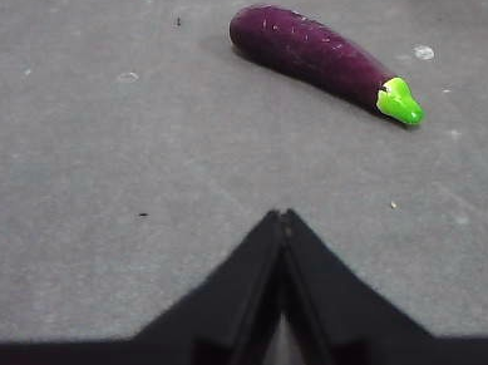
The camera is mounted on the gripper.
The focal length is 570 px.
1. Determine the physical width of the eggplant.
Best guess: 3.9 cm.
